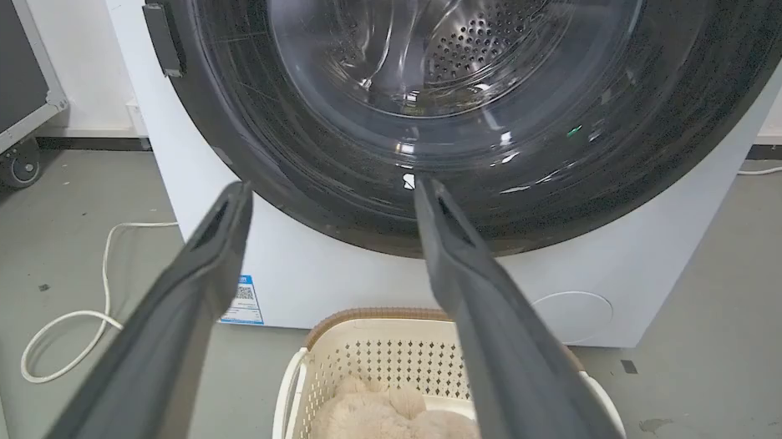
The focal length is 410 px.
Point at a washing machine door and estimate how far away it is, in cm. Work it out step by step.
Position in the image: (716, 87)
Endpoints: (161, 67), (774, 67)
Size in pixels = 774 - 161 = 613 px
Actual size ~ 48.1 cm
Distance = focal length * actual size / size in pixels = 410 * 48.1 / 613 = 32.2 cm
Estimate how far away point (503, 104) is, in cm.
41.6
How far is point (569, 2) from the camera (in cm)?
35.8
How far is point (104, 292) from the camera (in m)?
0.742
